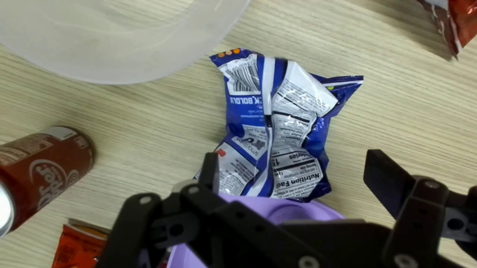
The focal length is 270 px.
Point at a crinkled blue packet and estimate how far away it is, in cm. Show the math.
Location: (285, 101)
Edge pixels: (257, 196), (288, 60)
Apparent size = √((288 − 257)² + (196 − 60)²) = 139 px
Physical size ≈ 10.9 cm
Distance from the camera = focal length × physical size ÷ apparent size = 270 × 10.9 ÷ 139 = 21.2 cm
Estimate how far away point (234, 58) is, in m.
0.22
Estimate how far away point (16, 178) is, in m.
0.18
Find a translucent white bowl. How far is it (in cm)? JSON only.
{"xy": [101, 41], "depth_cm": 23.5}
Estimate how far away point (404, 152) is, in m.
0.28
